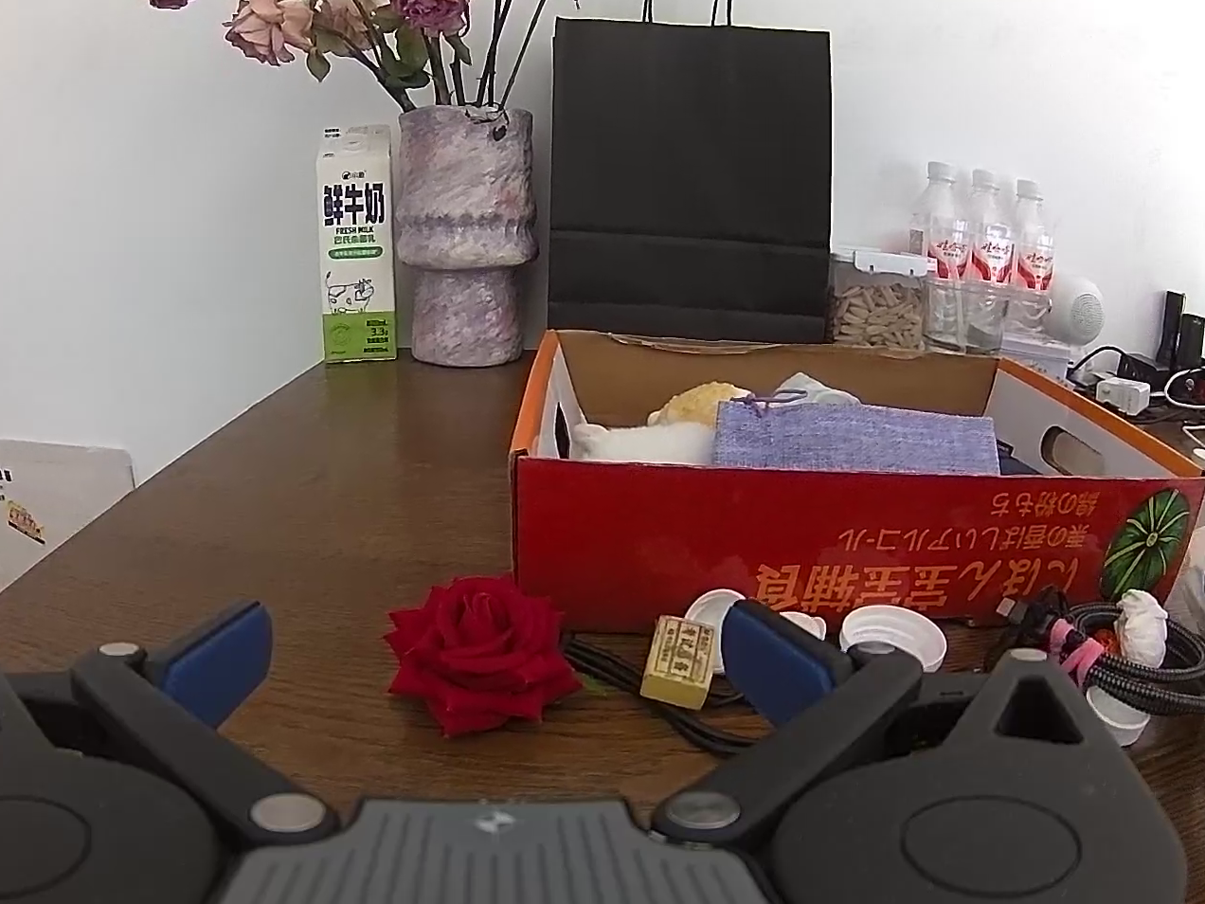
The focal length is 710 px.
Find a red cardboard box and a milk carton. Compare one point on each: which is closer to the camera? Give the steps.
Red cardboard box: pixel (621, 543), depth ≈ 24.4 cm
Milk carton: pixel (358, 299), depth ≈ 67.5 cm
Compare the depths: 24.4 < 67.5
Closer to the camera: red cardboard box
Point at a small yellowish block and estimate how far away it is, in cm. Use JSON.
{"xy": [679, 667], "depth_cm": 21.3}
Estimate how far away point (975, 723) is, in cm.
6.7
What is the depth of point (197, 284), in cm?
80.3
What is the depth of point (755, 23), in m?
0.619
